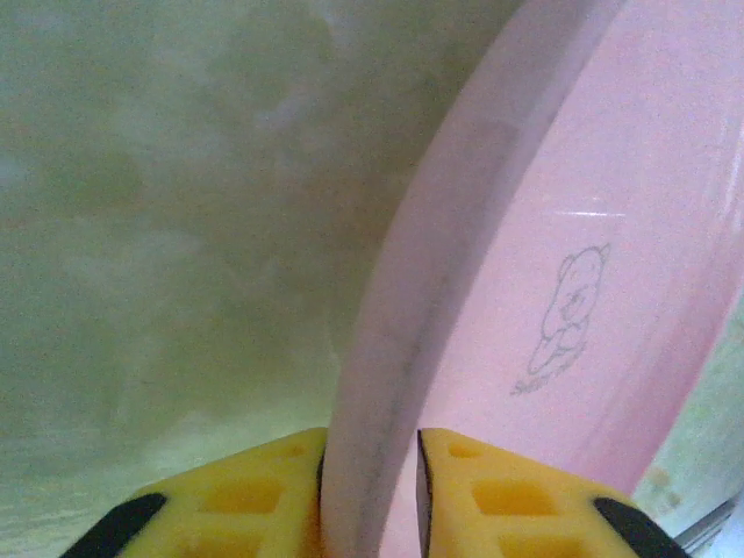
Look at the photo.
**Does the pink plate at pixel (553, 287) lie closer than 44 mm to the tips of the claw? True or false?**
false

